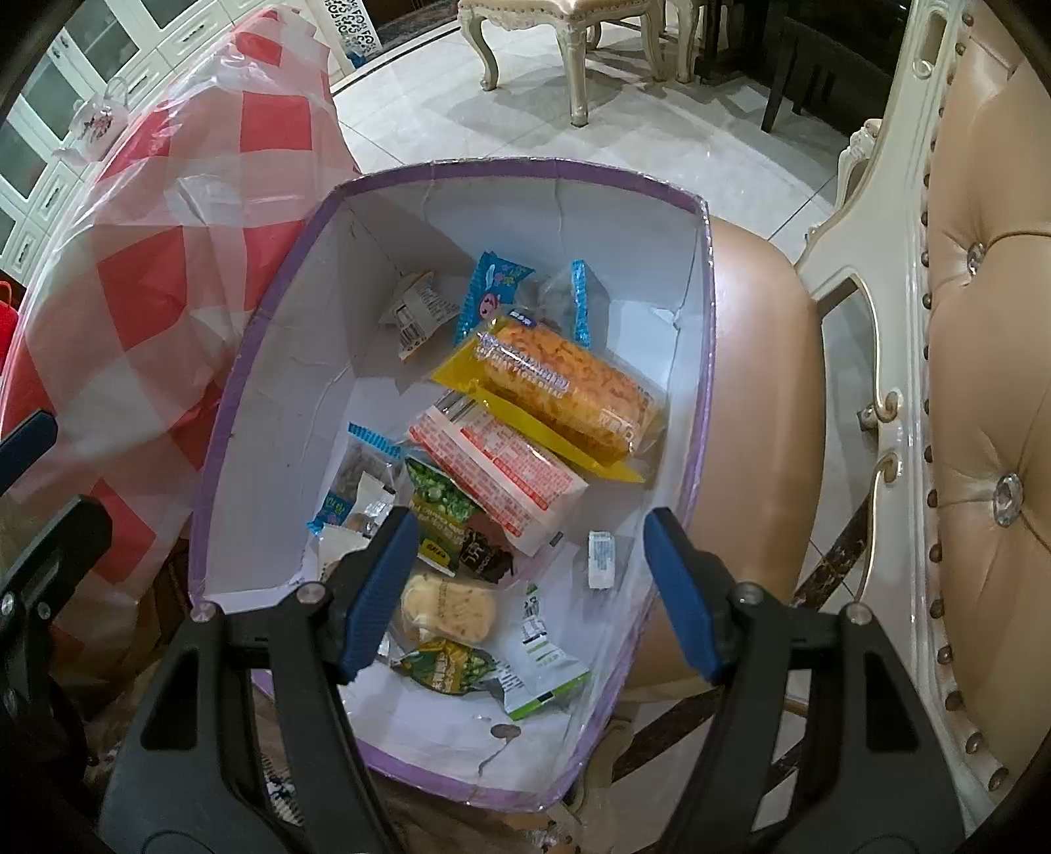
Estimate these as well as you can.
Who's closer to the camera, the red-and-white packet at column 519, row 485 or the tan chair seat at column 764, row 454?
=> red-and-white packet
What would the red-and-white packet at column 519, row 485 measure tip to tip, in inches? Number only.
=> 3.8
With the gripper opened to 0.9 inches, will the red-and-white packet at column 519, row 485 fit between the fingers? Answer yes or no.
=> no
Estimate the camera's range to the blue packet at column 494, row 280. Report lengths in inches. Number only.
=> 10.0
